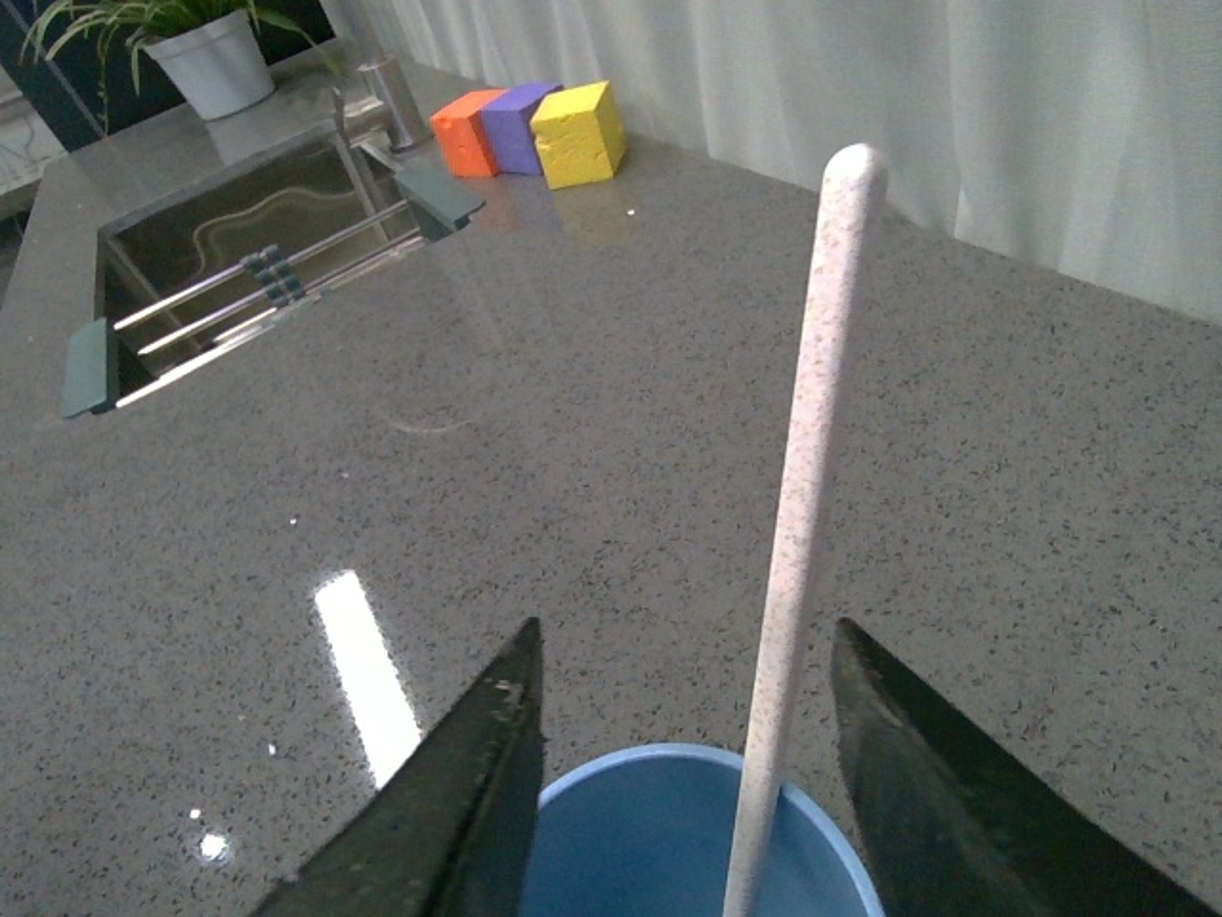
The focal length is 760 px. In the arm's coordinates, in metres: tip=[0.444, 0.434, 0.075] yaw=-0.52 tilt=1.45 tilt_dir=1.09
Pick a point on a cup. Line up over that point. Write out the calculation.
Cup: at (642, 839)
Going straight down, the gripper lands at: (740, 849)
Error right in the image ≈ -0.024 m
Error up in the image ≈ 0.018 m
Image right, in the arm's axes = (cos(yaw), sin(yaw)) = (cos(-0.52), sin(-0.52)) = (0.868, -0.497)
Image up, in the arm's axes = (-sin(yaw), cos(yaw)) = (0.497, 0.868)
Move = error right * image right + error up * image up = -0.024 * (0.868, -0.497) + 0.018 * (0.497, 0.868) = (-0.012, 0.028) m
New position = tip + move = (0.444, 0.434) + (-0.012, 0.028) = (0.432, 0.462) m
Length of the move = sqrt((-0.012)^2 + 0.028^2) = 0.030 m
Lined up already (within 0.02 m)? 0.030 >= 0.02, so no
